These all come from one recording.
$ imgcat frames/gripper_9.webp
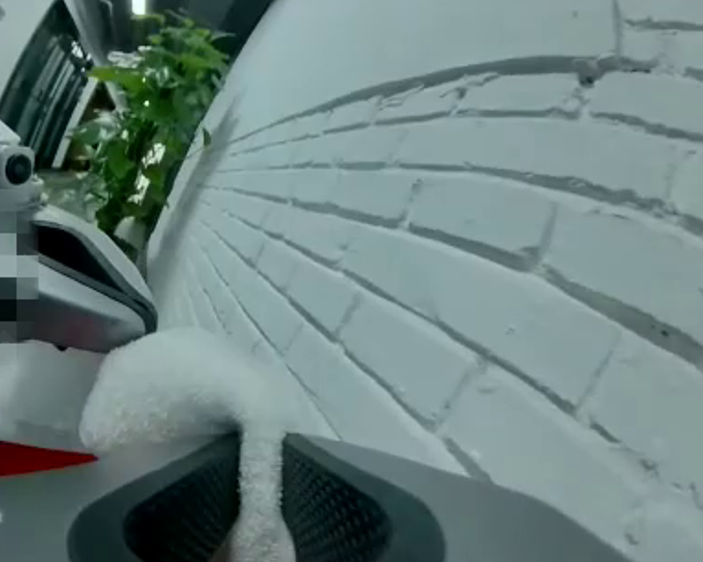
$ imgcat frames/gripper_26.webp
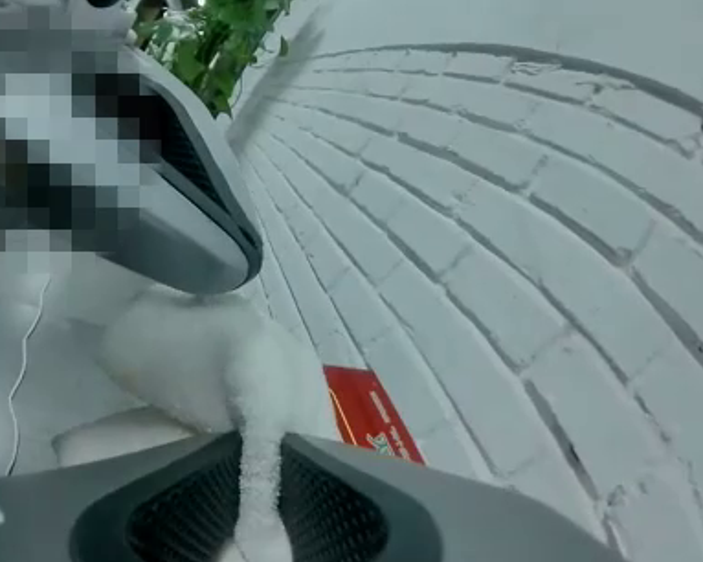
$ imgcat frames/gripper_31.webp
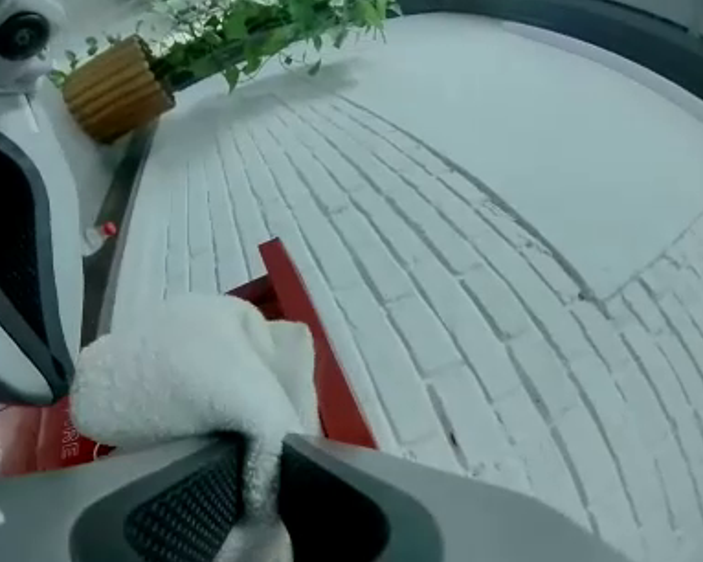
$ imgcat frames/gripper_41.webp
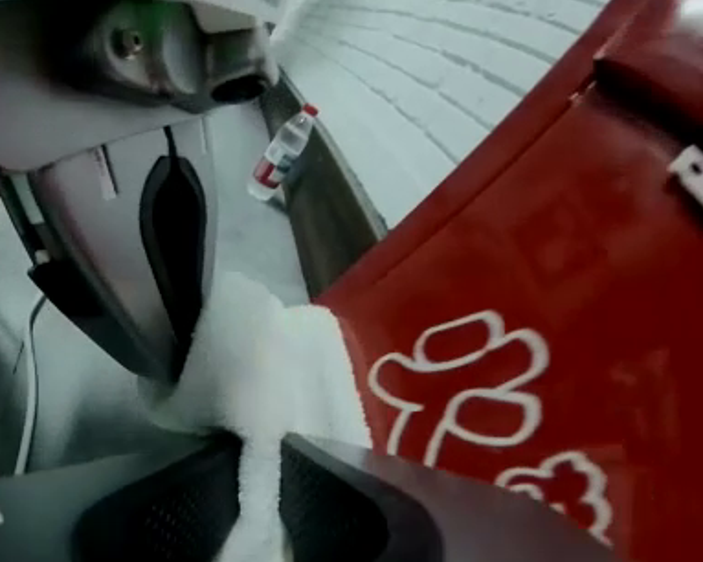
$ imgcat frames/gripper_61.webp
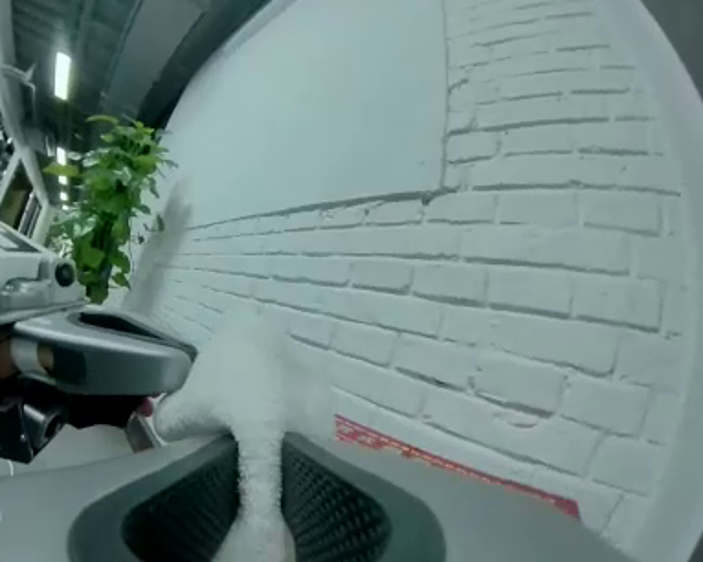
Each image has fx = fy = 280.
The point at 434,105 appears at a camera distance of 56 cm.
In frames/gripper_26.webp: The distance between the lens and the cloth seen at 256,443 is 9 cm.
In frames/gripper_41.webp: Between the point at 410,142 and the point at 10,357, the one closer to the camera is the point at 10,357.
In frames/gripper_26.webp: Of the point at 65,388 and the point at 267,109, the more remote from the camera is the point at 267,109.
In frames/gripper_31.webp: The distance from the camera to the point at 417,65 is 120 cm.
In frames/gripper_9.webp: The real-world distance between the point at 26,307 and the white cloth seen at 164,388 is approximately 7 cm.
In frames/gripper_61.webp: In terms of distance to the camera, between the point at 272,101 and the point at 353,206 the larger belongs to the point at 272,101.
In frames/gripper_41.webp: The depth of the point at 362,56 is 66 cm.
